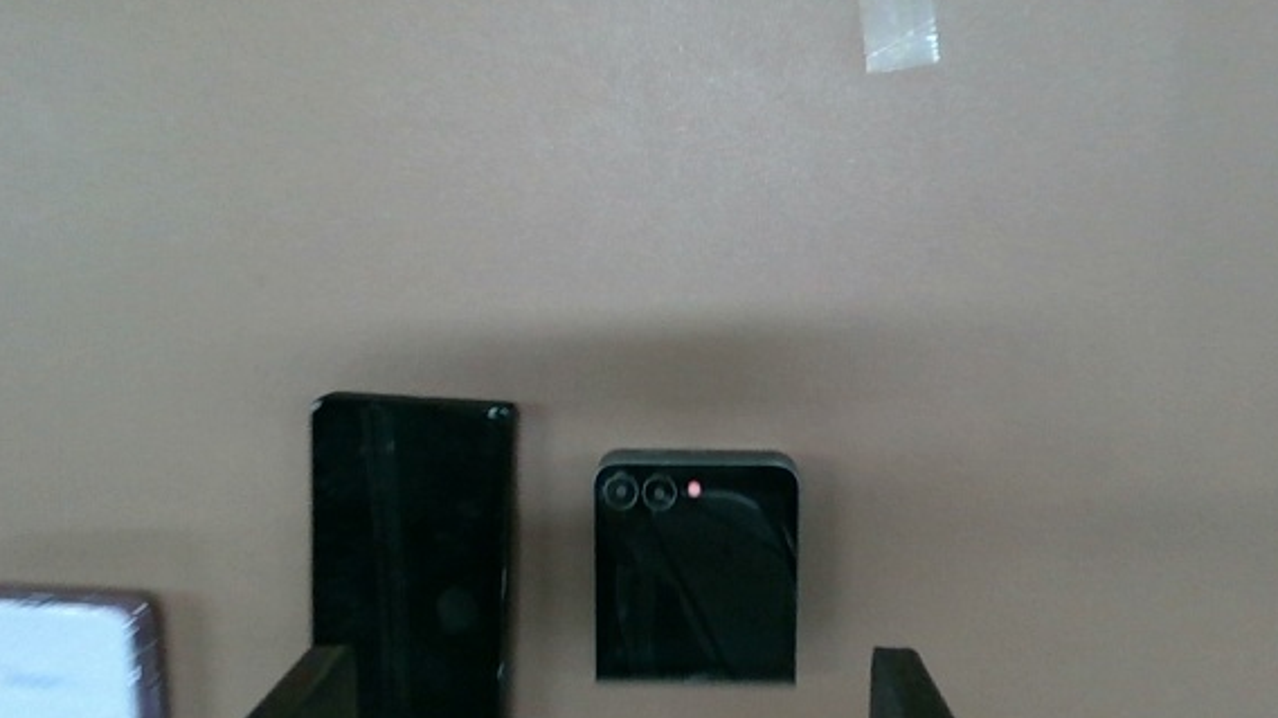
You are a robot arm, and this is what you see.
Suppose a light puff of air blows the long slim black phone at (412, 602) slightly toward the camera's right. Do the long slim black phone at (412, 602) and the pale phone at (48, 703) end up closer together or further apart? Further apart.
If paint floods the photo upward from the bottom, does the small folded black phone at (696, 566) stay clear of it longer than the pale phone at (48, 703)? Yes.
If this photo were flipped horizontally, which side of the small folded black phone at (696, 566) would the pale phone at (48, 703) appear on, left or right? Right.
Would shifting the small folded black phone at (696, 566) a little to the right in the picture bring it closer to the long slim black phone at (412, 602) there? No.
